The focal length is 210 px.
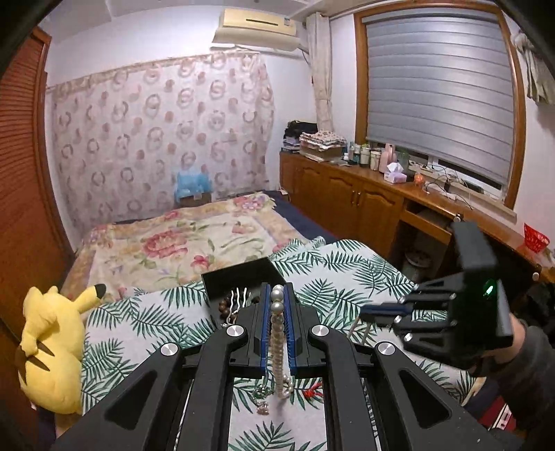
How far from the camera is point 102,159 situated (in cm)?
138.4

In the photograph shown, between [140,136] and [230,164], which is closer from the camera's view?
[140,136]

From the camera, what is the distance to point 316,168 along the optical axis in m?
1.825

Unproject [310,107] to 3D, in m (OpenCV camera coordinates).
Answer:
(0.382, -1.487, 2.123)

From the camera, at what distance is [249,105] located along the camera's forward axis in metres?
1.861

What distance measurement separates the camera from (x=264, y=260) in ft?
1.315

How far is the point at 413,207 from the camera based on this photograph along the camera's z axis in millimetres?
1159

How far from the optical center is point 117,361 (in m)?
0.231

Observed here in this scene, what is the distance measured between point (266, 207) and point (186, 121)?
1.205 metres

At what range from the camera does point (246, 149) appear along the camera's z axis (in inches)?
81.15

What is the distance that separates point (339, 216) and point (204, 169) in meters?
1.368

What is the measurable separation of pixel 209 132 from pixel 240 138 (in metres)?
0.329

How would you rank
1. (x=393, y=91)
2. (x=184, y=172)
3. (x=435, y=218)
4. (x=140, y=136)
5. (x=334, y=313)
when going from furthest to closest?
(x=184, y=172) > (x=140, y=136) > (x=393, y=91) > (x=435, y=218) > (x=334, y=313)

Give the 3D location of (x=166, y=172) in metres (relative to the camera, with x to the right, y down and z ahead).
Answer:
(-1.073, -0.616, 1.803)

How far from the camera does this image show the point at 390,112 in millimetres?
1445

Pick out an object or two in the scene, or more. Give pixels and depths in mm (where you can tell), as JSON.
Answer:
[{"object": "floral cover", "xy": [180, 239], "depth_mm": 1095}, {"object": "white pearl necklace", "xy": [278, 350]}, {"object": "palm-leaf table", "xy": [146, 323], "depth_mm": 311}, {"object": "yellow plush toy", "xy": [52, 347]}]

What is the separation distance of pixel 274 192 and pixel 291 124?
3.070 ft

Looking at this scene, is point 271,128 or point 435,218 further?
point 271,128
